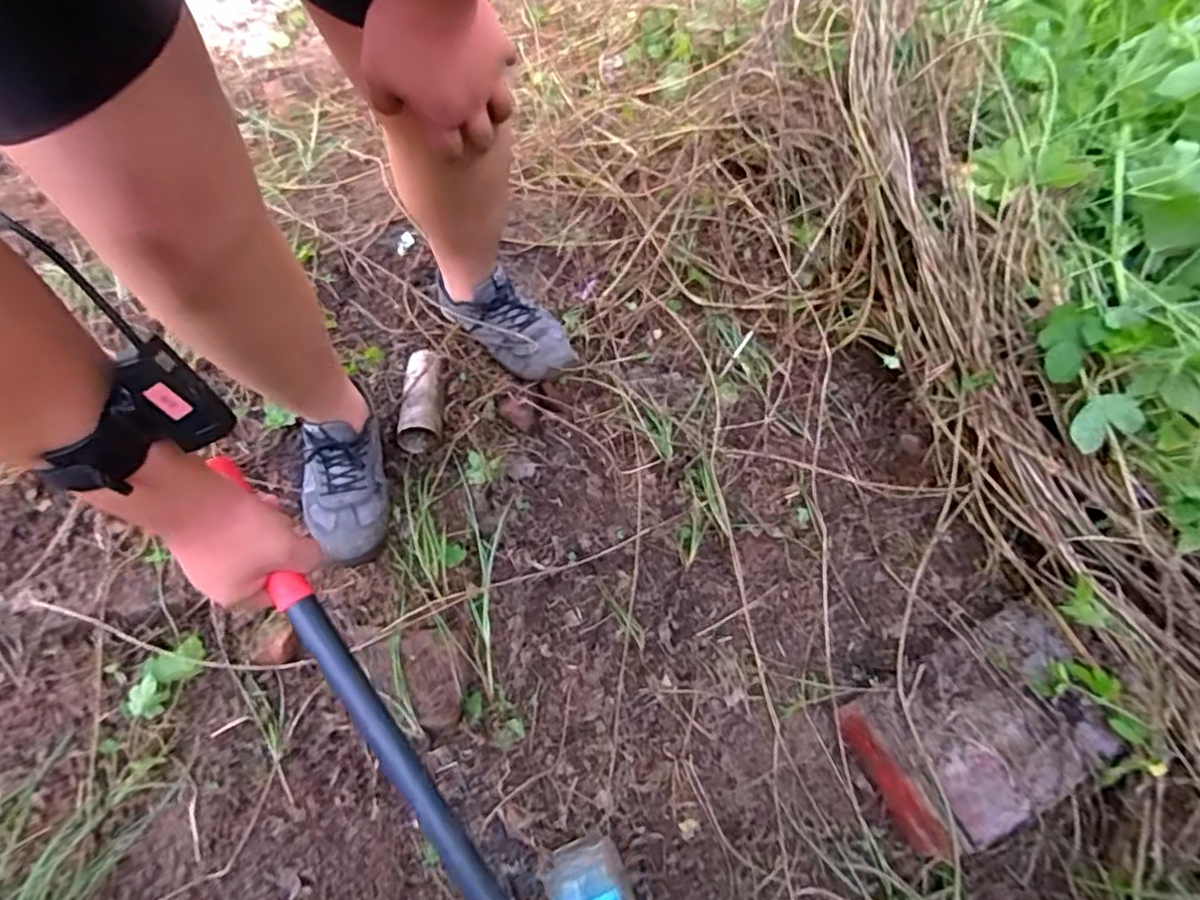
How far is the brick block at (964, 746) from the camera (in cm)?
67.5
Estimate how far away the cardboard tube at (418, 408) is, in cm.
89.5
